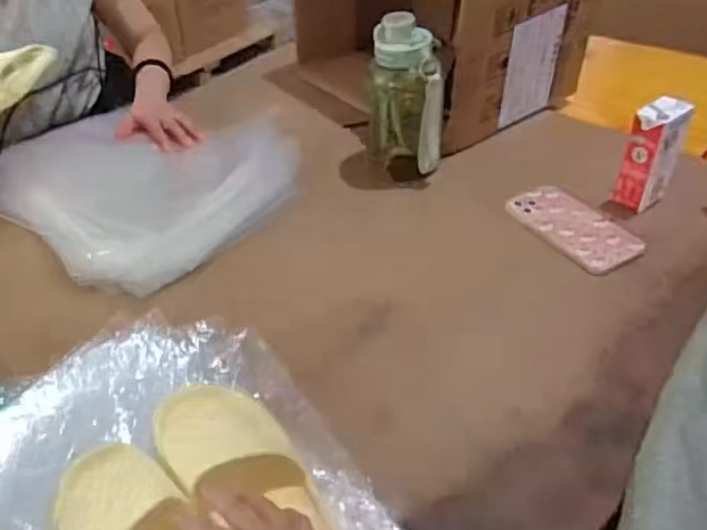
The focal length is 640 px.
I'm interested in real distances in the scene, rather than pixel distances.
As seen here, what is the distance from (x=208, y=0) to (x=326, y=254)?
6.121ft

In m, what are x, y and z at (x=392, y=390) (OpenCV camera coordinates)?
(0.037, 0.126, 0.651)

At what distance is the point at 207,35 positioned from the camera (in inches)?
92.65

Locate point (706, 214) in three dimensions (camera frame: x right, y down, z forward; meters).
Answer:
(0.418, -0.059, 0.843)

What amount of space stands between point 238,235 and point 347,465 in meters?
0.356

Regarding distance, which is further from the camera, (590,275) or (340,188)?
(340,188)

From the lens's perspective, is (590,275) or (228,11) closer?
(590,275)

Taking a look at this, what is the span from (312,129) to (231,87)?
0.598ft

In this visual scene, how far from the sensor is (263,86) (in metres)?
1.080

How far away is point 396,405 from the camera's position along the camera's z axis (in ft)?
2.093

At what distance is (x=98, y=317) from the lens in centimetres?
72.0

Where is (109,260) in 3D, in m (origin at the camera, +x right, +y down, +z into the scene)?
(-0.309, -0.006, 0.774)

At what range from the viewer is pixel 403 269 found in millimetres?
791

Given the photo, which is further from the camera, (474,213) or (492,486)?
(474,213)

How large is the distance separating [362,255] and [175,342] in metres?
0.267

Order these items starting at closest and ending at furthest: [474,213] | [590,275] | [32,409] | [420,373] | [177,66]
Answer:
[32,409] → [420,373] → [590,275] → [474,213] → [177,66]

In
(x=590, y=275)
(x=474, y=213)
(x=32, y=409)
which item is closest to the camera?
(x=32, y=409)

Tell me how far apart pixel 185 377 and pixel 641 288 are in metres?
0.506

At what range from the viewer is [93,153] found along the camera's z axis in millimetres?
962

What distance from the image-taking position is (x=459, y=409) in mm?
641

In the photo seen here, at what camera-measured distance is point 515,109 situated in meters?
0.970

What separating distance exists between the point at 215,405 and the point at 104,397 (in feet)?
0.388

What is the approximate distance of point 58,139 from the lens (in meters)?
0.983
